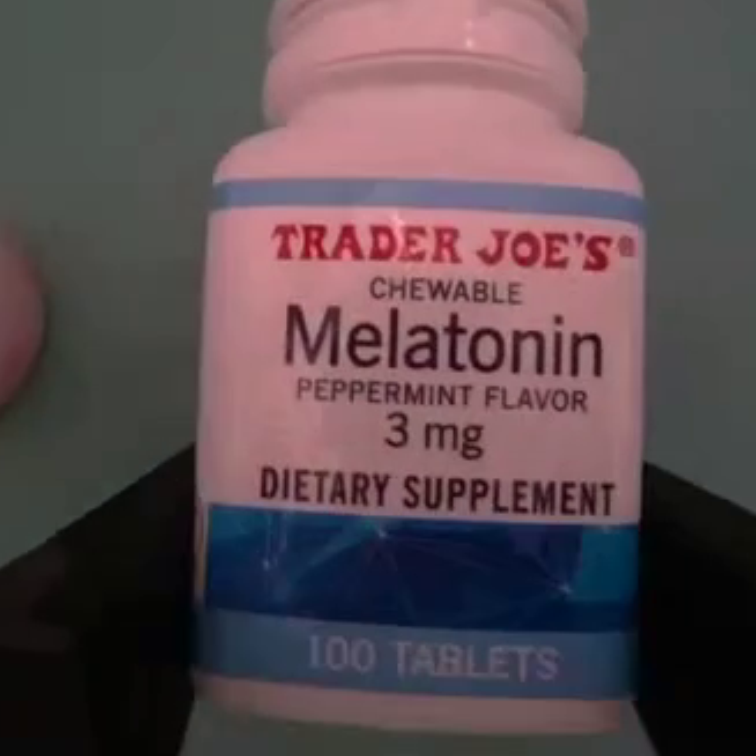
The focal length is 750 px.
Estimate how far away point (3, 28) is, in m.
0.124
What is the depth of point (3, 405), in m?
0.121
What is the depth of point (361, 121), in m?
0.079
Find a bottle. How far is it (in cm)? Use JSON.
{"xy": [419, 468], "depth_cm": 7.3}
